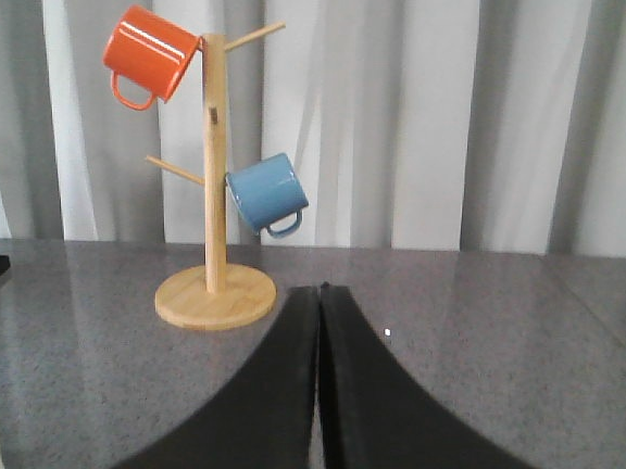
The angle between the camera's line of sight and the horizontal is 24 degrees.
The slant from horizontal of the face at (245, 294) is 1 degree.
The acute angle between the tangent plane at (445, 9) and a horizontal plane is 90 degrees.
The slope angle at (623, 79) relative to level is 89 degrees.
